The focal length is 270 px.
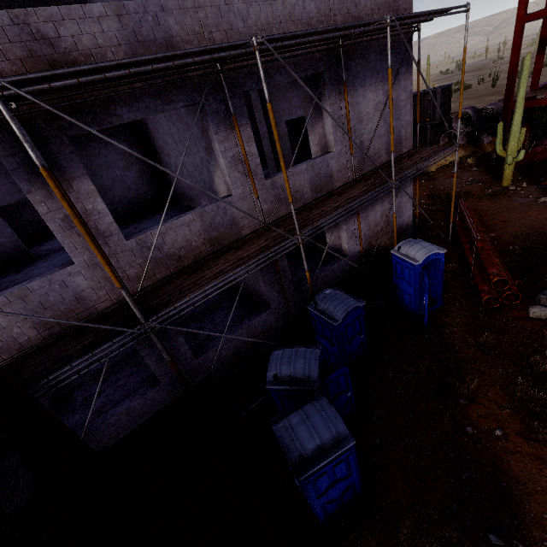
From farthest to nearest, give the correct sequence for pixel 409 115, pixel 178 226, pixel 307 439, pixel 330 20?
1. pixel 409 115
2. pixel 330 20
3. pixel 178 226
4. pixel 307 439

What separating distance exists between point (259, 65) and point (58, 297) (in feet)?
20.2

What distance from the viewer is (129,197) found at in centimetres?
1296

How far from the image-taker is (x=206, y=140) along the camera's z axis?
7996mm

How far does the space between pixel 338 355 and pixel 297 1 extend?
9351 millimetres

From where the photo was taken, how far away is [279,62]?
23.3 feet

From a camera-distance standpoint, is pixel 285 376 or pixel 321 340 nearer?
pixel 285 376

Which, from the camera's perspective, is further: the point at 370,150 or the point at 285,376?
the point at 370,150

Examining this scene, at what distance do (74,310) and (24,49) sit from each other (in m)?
4.75

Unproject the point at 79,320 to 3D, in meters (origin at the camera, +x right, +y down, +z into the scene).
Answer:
(-4.32, 1.04, 6.11)

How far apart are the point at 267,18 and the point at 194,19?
75.3 inches

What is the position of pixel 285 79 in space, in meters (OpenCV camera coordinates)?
(0.31, -5.18, 7.32)

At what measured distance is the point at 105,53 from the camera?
5.11m

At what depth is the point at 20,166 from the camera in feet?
16.0

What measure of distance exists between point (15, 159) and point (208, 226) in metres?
3.78

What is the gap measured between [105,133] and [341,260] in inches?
448

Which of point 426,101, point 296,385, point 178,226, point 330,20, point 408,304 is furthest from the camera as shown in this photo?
point 426,101

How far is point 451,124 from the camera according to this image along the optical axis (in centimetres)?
2544

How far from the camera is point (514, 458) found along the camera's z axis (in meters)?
5.61

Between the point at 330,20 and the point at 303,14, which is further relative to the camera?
the point at 330,20

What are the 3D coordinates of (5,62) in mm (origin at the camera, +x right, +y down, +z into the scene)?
(-4347, -3418, 4438)

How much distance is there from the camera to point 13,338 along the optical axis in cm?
551

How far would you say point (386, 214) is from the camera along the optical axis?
38.7ft
